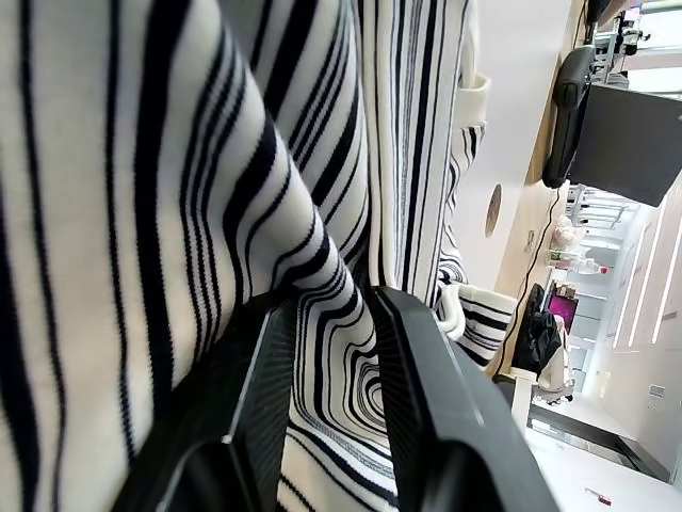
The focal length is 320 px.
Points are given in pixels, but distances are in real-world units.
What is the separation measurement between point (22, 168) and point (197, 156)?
25mm

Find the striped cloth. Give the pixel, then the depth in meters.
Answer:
(161,160), 0.057 meters

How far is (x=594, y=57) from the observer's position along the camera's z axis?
0.473 m

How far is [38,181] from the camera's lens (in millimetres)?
48

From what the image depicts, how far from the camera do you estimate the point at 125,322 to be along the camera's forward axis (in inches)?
2.38

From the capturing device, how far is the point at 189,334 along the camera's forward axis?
6.9 centimetres

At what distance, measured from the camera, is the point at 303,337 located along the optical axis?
104 millimetres

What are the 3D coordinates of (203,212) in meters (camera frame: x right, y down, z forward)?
(-0.028, -0.013, 0.066)

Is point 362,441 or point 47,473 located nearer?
point 47,473

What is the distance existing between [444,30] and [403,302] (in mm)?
97

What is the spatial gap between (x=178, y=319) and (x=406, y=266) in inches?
3.36

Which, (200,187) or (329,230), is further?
(329,230)

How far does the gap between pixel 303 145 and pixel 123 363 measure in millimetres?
60

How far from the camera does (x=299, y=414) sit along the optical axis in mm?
116

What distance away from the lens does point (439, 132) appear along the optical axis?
0.409ft

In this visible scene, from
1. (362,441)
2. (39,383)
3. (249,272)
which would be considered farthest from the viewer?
(362,441)

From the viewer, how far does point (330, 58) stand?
0.069m

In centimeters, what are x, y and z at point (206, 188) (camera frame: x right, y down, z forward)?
(-2.6, -1.7, 6.4)
